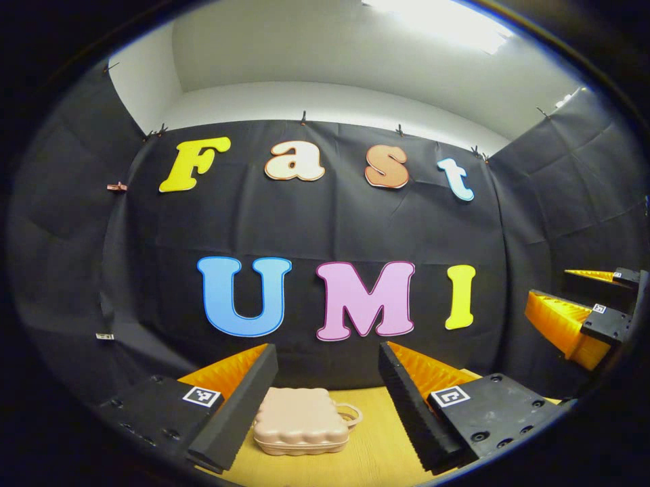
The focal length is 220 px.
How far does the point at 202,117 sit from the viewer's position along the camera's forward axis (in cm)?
144.7

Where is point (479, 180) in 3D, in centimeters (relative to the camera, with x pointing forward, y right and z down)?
(102.0, 91.1, -43.3)

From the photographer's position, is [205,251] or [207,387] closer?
[207,387]

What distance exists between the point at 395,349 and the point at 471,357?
1.012 meters

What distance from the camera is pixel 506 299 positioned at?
79.8 centimetres

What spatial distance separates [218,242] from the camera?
0.717m

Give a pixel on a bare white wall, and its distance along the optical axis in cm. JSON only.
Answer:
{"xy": [330, 101], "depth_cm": 167.3}

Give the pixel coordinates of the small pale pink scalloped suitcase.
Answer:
[301,421]

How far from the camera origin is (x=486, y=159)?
3.682 ft

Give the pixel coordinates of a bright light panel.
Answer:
(437, 17)

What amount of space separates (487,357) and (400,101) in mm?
2693

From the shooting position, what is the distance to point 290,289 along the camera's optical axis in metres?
0.708

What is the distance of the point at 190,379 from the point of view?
0.240 feet

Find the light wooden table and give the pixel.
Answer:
(369, 453)

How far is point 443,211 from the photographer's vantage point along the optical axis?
34.65 inches

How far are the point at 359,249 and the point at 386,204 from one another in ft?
0.809

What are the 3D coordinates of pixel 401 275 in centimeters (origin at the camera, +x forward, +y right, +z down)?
(75.3, 27.7, 13.2)

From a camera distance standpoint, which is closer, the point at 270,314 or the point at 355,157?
the point at 270,314

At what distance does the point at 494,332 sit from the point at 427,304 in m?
0.497

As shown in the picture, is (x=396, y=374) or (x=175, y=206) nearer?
(x=396, y=374)

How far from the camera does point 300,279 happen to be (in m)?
0.718
